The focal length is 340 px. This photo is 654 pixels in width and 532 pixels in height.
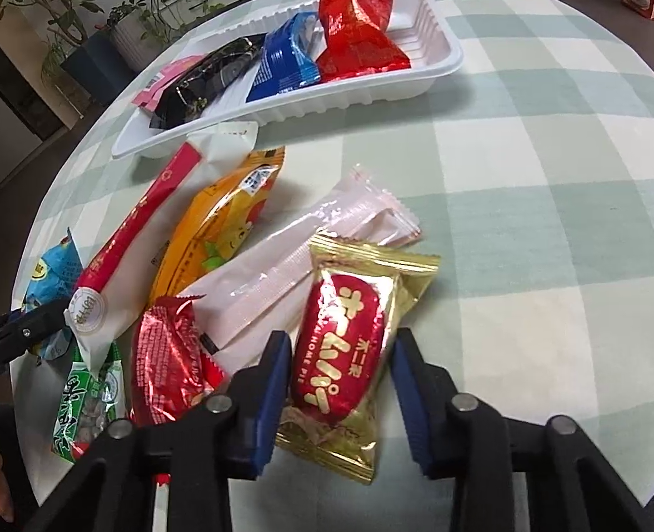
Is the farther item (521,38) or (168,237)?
(521,38)

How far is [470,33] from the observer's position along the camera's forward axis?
0.691 ft

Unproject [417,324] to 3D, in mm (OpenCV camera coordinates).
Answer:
(35, 23, 128)

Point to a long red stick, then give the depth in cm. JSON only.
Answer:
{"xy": [138, 224], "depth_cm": 15.3}

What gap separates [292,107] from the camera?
197 mm

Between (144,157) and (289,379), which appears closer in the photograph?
(289,379)

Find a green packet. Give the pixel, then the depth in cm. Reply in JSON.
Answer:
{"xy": [91, 402], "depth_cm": 14.0}

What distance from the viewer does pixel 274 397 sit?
88 mm

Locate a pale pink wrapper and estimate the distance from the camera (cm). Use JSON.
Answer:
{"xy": [294, 269], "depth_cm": 14.2}

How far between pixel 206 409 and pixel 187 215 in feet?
0.347

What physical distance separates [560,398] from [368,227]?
0.338 feet

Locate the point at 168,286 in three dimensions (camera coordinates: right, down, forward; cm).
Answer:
(-7.5, 1.0, 14.9)

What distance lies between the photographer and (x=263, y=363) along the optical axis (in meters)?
0.097

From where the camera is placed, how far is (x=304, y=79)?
0.217 meters

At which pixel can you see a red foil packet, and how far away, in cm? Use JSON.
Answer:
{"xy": [166, 363], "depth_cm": 11.9}

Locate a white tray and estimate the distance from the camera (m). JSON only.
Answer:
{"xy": [401, 85], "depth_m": 0.177}

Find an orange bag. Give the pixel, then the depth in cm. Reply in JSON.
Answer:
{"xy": [221, 218], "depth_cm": 15.3}

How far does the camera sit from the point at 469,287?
12.7 centimetres

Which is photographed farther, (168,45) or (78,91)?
(78,91)

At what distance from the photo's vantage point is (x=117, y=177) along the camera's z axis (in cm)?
27.4

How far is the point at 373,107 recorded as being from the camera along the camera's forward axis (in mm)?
196

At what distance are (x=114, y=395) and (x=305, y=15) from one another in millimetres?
319

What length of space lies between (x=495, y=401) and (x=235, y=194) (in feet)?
0.462
